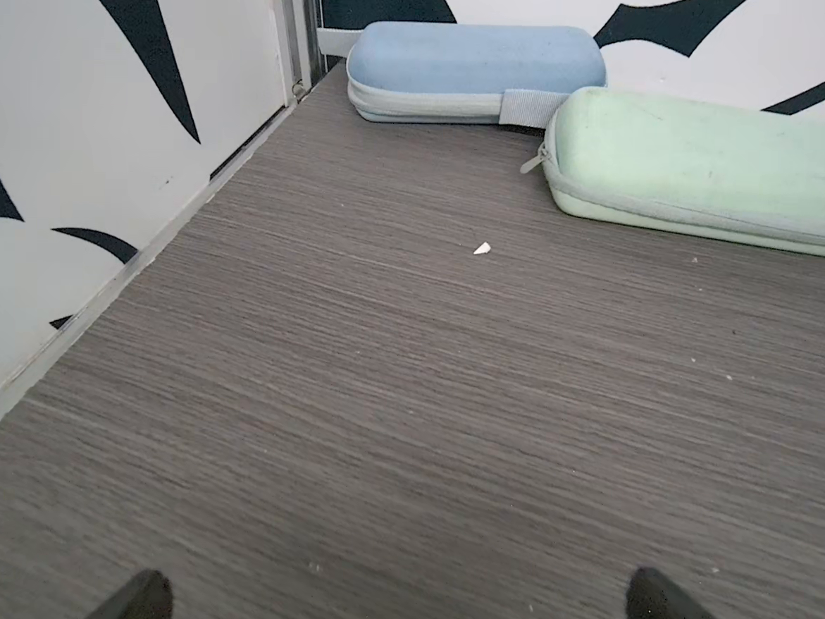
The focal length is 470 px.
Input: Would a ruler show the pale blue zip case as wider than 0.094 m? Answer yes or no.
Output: no
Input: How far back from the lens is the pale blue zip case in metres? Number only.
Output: 0.309
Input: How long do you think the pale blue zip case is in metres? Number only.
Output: 0.173
